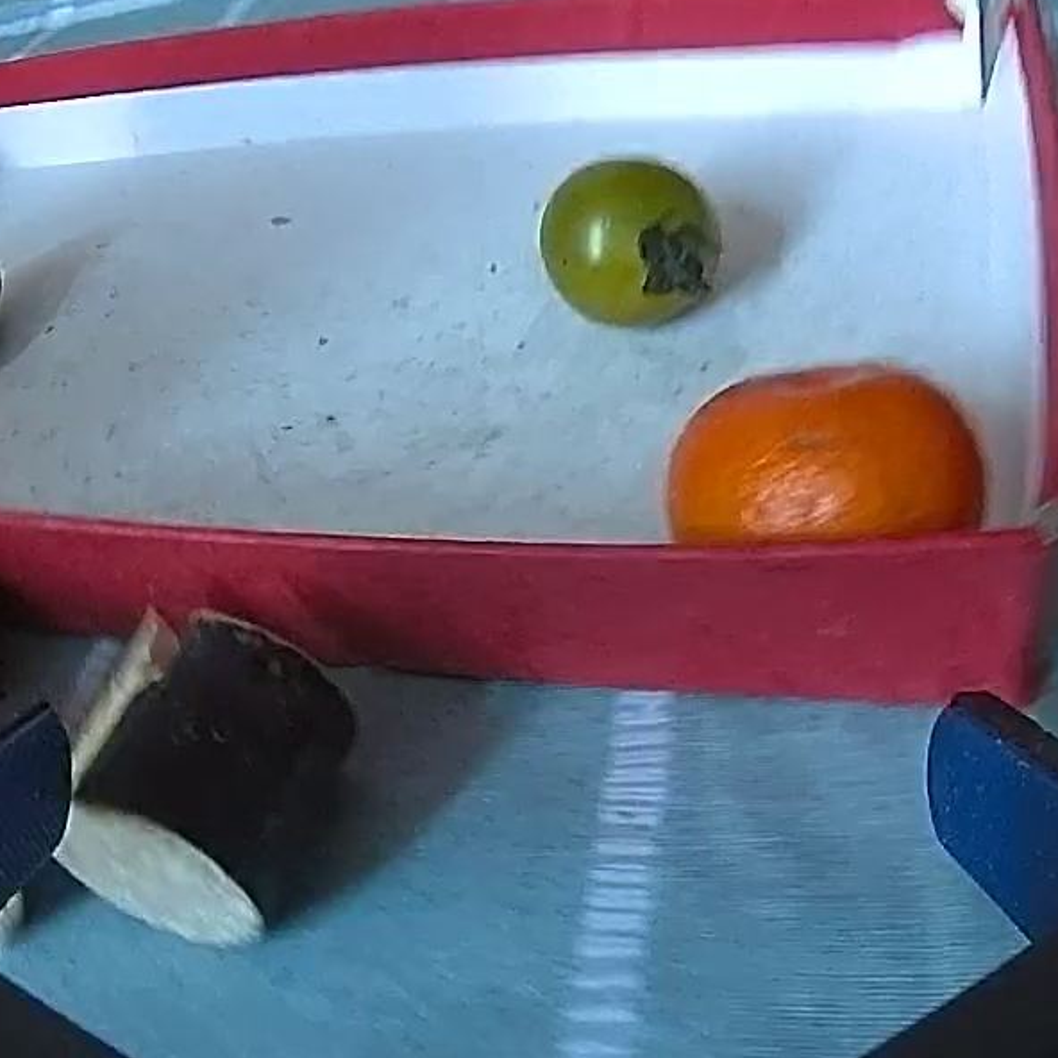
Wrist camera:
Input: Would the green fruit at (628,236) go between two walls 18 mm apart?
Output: No
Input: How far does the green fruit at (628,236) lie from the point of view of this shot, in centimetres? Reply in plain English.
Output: The estimated depth of the green fruit at (628,236) from the camera is 24.4 cm.
